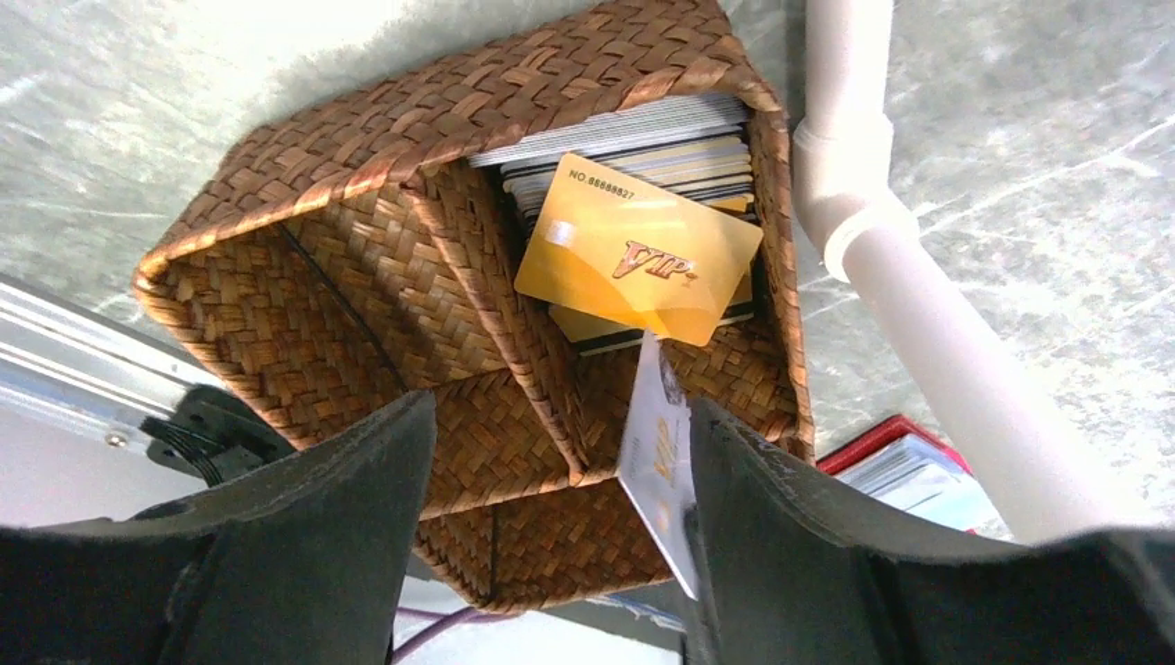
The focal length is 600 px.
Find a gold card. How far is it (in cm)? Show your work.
Pixel: (638, 256)
Edge pixels: (614, 321), (664, 190)
Span in pixels = √((664 − 614)² + (321 − 190)²) = 140 px
True span ≈ 5.3 cm
Distance from the camera = focal length × true span ÷ span in pixels = 600 × 5.3 ÷ 140 = 22.7 cm
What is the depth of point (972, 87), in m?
0.226
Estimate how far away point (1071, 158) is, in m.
0.249
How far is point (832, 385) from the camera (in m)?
0.341
